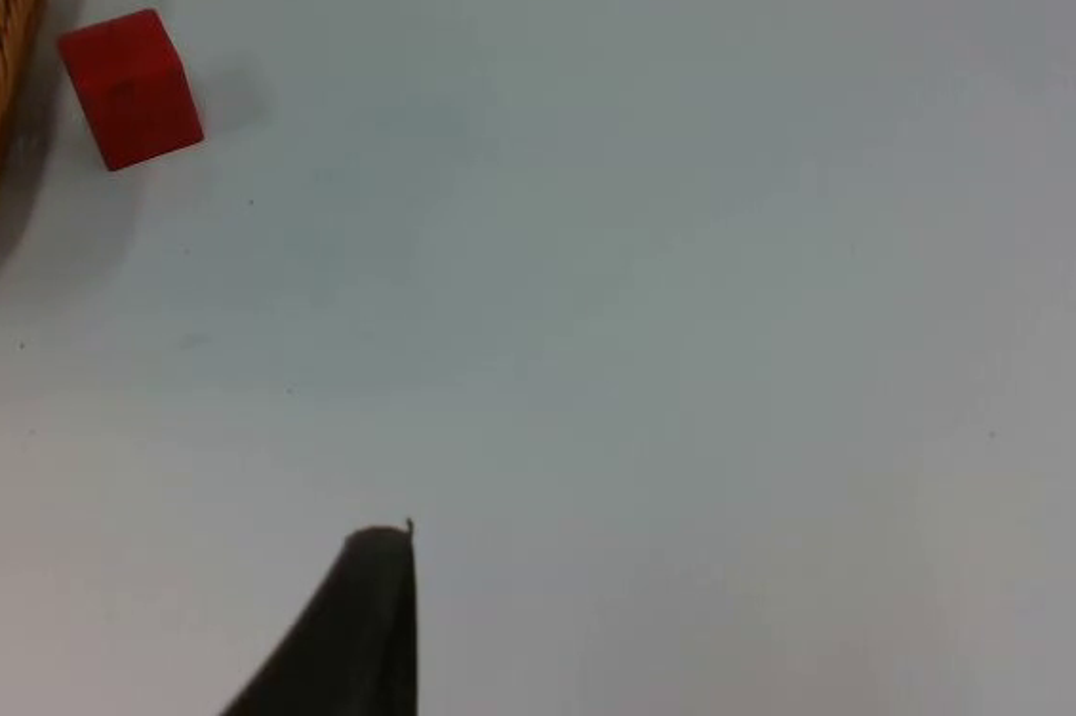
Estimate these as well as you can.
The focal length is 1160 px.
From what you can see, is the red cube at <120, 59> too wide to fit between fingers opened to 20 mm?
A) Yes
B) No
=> A)
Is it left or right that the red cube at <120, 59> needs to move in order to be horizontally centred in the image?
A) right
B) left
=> A)
